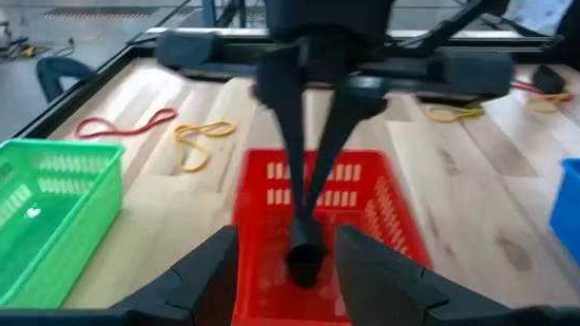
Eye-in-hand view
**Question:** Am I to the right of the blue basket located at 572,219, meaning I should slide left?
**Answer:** no

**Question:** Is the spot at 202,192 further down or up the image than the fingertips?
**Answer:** up

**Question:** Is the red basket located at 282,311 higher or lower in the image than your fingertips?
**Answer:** lower

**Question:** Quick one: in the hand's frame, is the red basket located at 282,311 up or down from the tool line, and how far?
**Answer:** 102 mm down

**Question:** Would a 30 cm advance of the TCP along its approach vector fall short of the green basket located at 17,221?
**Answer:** no

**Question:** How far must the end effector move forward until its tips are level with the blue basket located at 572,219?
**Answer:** 130 mm

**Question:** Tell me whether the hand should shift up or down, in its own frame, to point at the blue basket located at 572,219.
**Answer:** down

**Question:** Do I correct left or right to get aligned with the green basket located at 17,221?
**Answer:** left

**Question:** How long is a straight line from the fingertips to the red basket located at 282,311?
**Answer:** 133 mm

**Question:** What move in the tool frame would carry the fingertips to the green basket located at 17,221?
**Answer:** 221 mm to the left, then 77 mm down, then 168 mm forward

